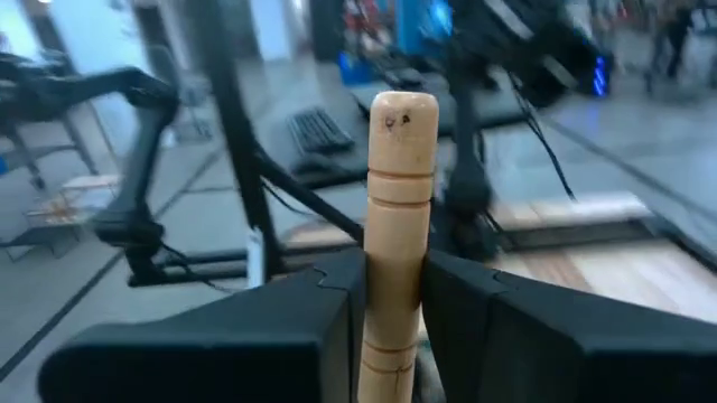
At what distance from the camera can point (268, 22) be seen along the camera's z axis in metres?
4.780

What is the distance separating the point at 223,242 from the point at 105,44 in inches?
99.58

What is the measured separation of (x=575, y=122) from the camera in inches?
153.69

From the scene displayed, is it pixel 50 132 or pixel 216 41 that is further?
pixel 50 132

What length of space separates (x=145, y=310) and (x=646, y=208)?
211.9 cm

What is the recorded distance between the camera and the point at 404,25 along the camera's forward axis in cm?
124.7

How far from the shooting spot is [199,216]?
8.989ft

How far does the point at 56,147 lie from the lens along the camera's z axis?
142.27 inches

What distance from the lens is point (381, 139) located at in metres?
0.091

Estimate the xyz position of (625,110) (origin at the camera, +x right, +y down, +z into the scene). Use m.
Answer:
(3.016, -1.067, 4.091)

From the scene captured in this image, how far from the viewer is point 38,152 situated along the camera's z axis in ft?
11.637

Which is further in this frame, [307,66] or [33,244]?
[307,66]

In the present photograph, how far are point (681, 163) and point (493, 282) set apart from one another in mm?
3778

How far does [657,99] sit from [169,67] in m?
5.719

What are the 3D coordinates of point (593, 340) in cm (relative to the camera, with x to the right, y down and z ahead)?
(2.8, 1.6, 4.3)

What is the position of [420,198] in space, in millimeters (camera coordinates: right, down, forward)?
(16, -1, 93)

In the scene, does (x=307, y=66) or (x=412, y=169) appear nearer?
(x=412, y=169)

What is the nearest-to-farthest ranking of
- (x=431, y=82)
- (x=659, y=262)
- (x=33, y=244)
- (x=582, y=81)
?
(x=582, y=81), (x=659, y=262), (x=431, y=82), (x=33, y=244)

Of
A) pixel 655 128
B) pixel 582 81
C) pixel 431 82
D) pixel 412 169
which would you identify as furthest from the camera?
pixel 655 128

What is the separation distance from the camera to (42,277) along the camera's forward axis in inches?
87.77

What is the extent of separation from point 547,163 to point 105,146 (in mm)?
4275

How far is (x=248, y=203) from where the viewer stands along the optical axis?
2.001 ft

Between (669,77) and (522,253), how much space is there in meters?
5.409
